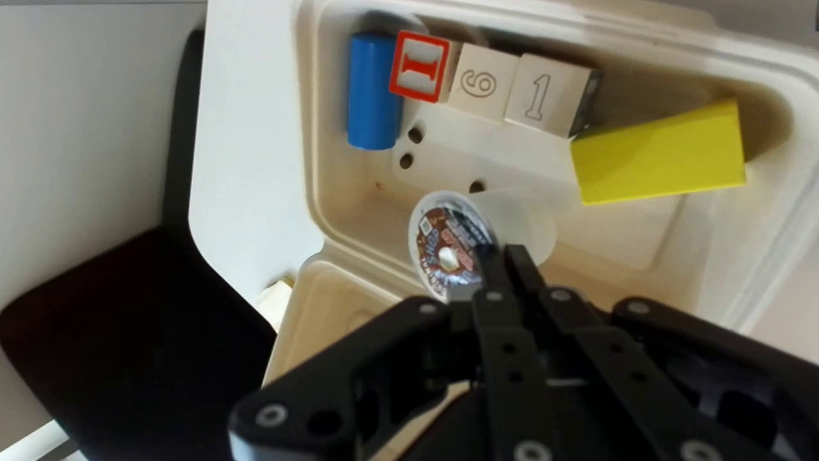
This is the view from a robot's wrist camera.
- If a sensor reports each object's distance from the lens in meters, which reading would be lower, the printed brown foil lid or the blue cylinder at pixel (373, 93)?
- the printed brown foil lid
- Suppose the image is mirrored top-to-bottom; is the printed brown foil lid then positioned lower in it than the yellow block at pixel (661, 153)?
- no
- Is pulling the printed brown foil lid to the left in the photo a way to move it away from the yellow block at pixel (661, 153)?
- yes
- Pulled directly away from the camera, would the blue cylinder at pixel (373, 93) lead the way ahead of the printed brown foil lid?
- yes
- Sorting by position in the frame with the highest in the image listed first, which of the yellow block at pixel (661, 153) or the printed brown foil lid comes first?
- the yellow block
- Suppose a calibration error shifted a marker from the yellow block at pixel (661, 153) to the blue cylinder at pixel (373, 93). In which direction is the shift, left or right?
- left
